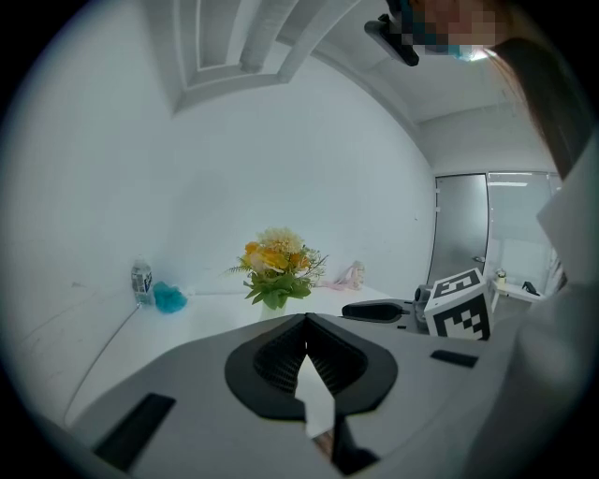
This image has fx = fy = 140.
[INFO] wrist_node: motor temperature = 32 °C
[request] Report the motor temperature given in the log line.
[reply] The motor temperature is 32 °C.
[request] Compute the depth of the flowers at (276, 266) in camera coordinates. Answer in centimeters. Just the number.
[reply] 22.2
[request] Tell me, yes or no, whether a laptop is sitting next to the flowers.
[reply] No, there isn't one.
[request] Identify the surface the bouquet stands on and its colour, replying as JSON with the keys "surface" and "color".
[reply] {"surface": "table", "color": "white"}
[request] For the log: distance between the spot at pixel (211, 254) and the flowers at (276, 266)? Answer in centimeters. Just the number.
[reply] 44.0
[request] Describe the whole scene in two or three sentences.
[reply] A wide-angle view over a gripper with black jaws shows a white table against a white wall, with a bouquet of yellow and cream flowers, a clear bottle, a crumpled blue item and a pink item on it. To the right are a cube with black-and-white markers, part of a person, and glass-panelled doors in the background.
